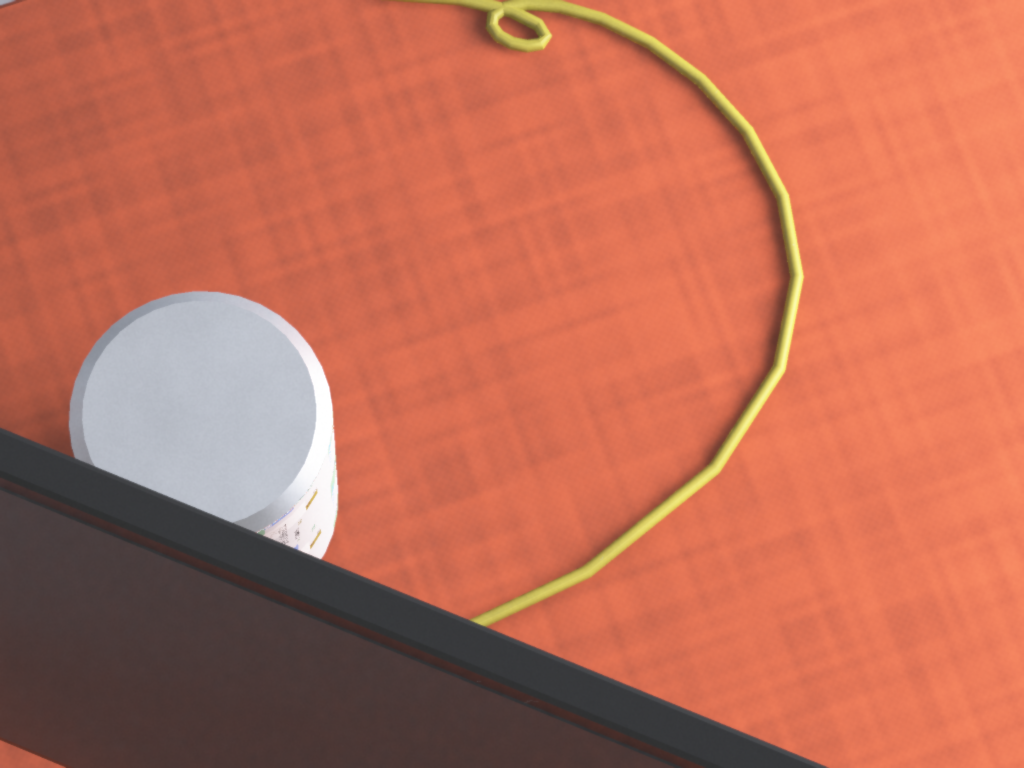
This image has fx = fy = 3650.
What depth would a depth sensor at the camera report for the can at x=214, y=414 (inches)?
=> 40.3
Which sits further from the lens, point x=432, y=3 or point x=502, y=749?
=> point x=432, y=3
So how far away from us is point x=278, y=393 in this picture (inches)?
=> 40.4
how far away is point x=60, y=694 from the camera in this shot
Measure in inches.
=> 32.8
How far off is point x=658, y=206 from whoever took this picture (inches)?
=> 45.7
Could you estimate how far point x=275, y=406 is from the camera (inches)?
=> 40.4
